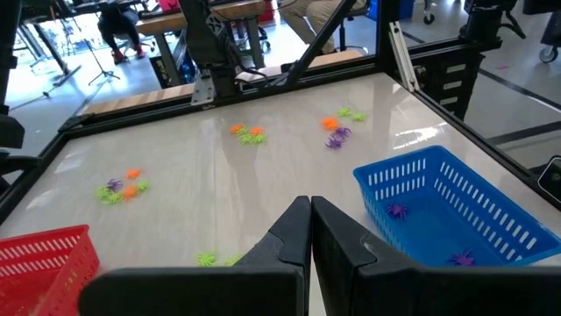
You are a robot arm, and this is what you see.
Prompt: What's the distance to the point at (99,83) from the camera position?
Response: It's roughly 3.240 metres from the lens.

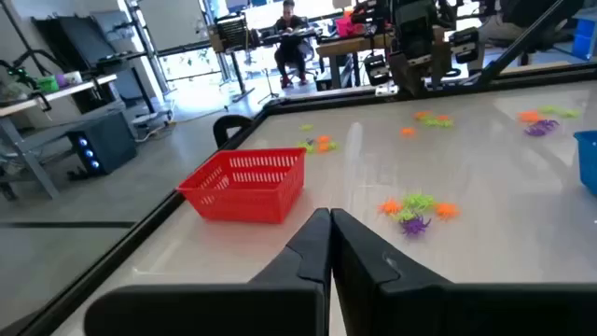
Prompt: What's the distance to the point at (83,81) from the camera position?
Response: It's roughly 2.665 metres from the lens.

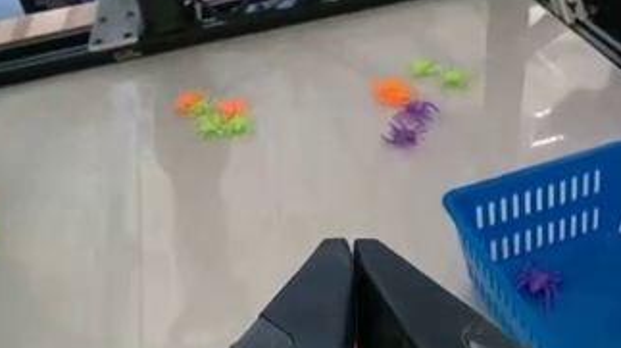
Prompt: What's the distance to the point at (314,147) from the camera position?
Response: It's roughly 0.470 metres from the lens.

